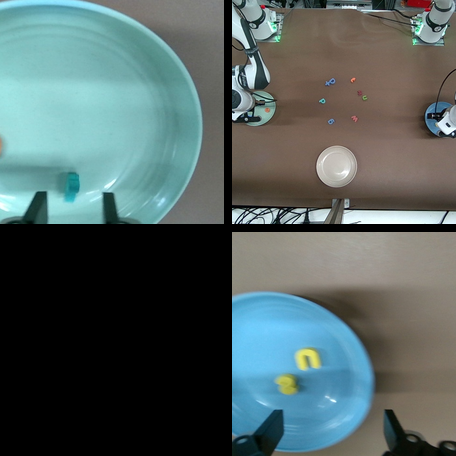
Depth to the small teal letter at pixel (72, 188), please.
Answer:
The depth at the small teal letter at pixel (72, 188) is 180mm.
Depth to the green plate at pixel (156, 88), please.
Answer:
The depth at the green plate at pixel (156, 88) is 167mm.
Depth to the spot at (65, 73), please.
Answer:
The depth at the spot at (65, 73) is 154mm.
